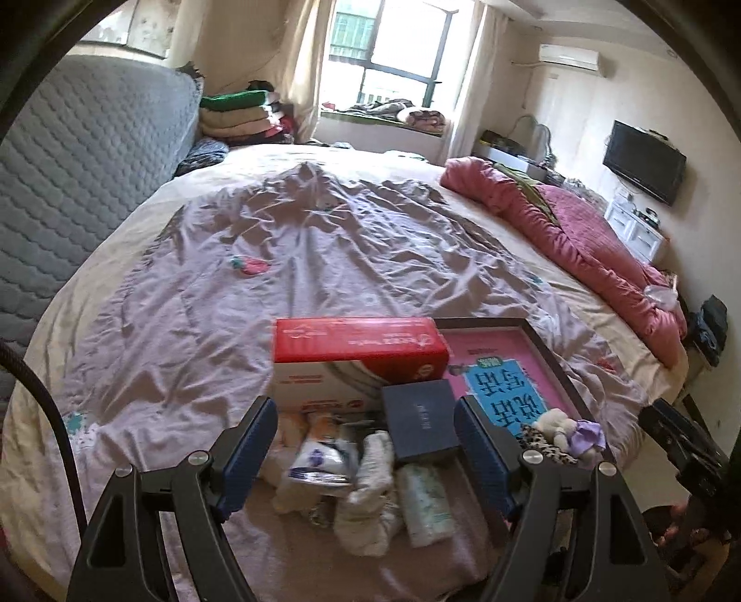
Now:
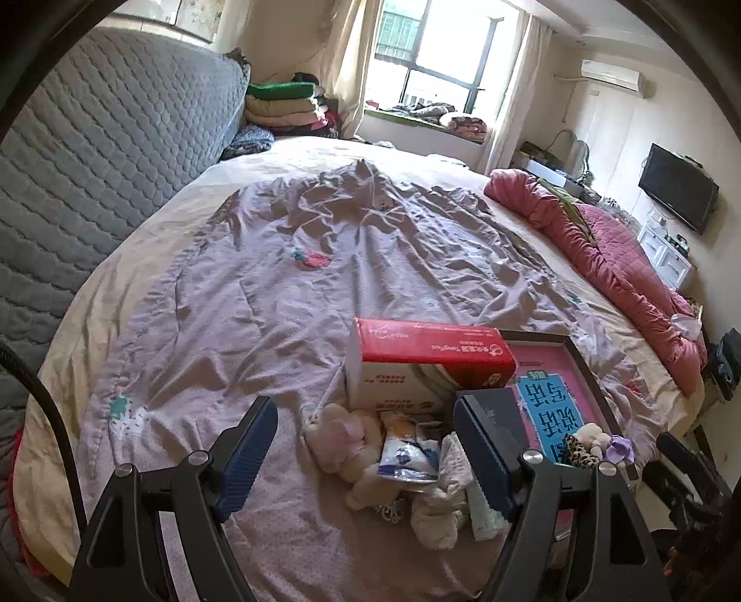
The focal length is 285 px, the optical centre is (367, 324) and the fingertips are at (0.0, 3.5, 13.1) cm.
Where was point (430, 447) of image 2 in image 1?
[345, 448]
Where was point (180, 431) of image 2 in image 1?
[124, 442]
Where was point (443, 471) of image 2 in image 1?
[354, 474]
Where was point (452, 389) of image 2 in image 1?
[378, 385]
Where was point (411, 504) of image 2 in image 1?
[334, 509]
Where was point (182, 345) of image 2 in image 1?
[126, 362]
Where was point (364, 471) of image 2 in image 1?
[281, 474]
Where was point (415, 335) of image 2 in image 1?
[332, 332]
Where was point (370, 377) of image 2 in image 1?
[285, 379]
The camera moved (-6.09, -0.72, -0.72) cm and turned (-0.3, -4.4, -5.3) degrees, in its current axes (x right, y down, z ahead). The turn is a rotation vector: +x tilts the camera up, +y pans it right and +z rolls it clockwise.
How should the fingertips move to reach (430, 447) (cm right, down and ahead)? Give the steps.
In image 1: (345, 448)
Lens distortion: too large to triangulate
Depth by eye ≈ 21.2 cm
Right of the camera ≈ 5.1 cm
Down from the camera ≈ 10.0 cm
Offset = (right, down, depth) - fingertips = (5.1, 10.0, 21.2) - (0.0, 3.5, 13.1) = (5.1, 6.5, 8.1) cm
Between the fingers? no
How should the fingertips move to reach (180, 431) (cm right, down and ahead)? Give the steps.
In image 1: (124, 442)
Lens distortion: too large to triangulate
Depth by eye ≈ 21.5 cm
Right of the camera ≈ -17.8 cm
Down from the camera ≈ 10.2 cm
Offset = (right, down, depth) - fingertips = (-17.8, 10.2, 21.5) - (0.0, 3.5, 13.1) = (-17.8, 6.7, 8.4) cm
Between the fingers? no
